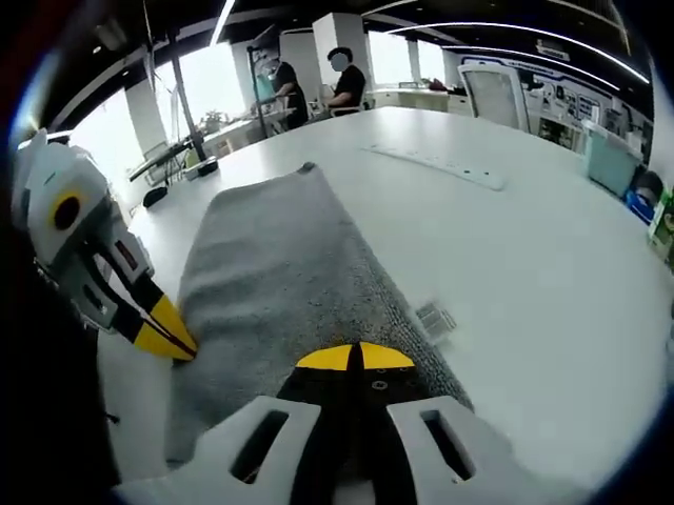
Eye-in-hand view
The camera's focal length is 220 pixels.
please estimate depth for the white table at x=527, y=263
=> About 15.1cm.
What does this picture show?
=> Two robot grippers with yellow tips are at a grey towel spread on a white table, with people working in a bright office behind.
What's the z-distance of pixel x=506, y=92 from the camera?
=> About 58.3cm.
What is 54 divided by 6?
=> 54 divided by 6 is 9.
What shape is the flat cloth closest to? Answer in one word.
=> Rectangle
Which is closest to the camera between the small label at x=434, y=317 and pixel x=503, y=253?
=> The small label at x=434, y=317.
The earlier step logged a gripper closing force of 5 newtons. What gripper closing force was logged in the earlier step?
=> 5 newtons
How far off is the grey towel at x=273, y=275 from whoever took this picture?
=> About 17.4cm.
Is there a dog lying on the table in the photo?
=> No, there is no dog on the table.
